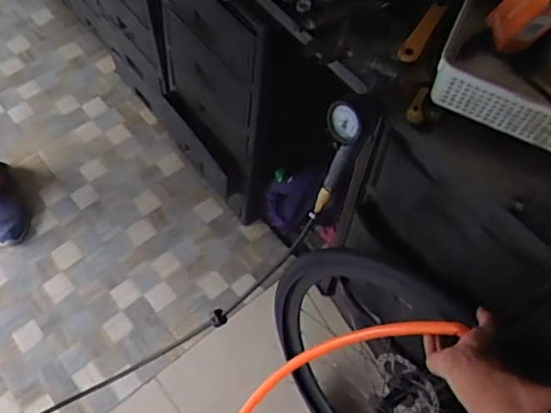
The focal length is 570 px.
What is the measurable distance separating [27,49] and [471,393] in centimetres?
175.8

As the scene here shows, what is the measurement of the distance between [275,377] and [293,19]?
0.63 m

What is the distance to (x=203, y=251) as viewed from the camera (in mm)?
1586

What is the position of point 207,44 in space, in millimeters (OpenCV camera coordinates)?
(-143, -342, 1201)

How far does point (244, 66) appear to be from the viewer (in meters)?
1.09

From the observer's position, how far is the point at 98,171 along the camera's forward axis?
1.69 meters

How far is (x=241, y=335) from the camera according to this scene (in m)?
1.42

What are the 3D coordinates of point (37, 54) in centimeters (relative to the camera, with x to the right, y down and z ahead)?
(-78.6, -50.0, 187.2)

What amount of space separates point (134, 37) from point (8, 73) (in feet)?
2.12

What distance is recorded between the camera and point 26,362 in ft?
4.62

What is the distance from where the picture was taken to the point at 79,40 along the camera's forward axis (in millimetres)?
1909

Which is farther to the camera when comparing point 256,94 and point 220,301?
point 220,301

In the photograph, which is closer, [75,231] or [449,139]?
[449,139]

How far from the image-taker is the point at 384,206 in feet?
3.23

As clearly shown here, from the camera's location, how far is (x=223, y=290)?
4.954 ft

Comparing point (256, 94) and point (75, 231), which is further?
point (75, 231)

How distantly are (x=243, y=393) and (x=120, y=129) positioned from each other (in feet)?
2.88

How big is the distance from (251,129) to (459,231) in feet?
1.91

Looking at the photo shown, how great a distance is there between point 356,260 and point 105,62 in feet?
4.10

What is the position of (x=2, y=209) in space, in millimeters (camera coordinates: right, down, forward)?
(-747, 8, 1553)

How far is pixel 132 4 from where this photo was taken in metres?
1.37

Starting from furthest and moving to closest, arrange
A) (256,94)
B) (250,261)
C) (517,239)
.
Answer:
(250,261)
(256,94)
(517,239)

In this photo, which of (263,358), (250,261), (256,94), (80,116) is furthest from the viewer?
(80,116)
